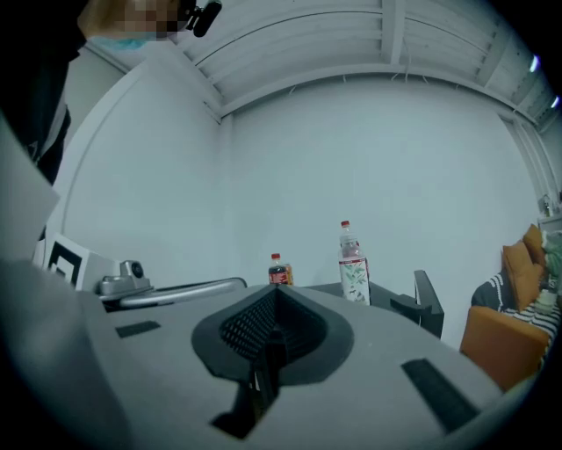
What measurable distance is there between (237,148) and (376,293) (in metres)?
1.410

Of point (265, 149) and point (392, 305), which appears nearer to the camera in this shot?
point (392, 305)

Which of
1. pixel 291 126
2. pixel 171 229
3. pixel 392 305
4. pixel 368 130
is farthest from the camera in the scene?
pixel 291 126

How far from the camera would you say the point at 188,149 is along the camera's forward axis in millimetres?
829

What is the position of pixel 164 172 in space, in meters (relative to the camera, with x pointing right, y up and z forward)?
(-0.708, 0.299, 0.641)

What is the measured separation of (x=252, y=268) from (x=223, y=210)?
0.501m

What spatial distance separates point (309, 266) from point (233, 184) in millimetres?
884

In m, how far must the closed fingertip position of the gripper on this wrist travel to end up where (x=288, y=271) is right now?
0.356

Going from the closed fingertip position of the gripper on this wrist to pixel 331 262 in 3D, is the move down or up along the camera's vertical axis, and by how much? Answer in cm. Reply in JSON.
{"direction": "down", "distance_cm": 19.2}

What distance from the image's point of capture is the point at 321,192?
2.732ft

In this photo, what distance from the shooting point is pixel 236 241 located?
97.2 cm

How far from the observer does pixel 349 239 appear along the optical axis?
0.944 feet

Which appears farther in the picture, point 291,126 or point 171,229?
point 291,126

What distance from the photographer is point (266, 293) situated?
0.095m

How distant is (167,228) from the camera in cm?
62.4

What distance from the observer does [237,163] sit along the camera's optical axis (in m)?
1.110

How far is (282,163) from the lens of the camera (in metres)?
0.967

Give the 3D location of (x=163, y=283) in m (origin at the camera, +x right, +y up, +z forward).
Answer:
(-0.610, -0.329, 0.530)

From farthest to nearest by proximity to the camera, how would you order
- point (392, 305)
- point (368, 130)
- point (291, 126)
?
point (291, 126), point (368, 130), point (392, 305)

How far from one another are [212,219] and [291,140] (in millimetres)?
892

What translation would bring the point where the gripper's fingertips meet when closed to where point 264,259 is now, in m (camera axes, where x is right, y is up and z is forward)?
(-0.093, -0.209, 0.771)

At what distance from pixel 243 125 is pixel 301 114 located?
2.015 ft

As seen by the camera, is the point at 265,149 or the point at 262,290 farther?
the point at 265,149

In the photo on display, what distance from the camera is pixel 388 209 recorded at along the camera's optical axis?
2.210 ft

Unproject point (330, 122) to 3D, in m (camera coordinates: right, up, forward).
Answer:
(0.414, 0.797, 0.890)

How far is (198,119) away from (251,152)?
0.617m

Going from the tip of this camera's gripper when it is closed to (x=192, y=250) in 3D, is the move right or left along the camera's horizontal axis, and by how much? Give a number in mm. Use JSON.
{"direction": "left", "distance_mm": 548}
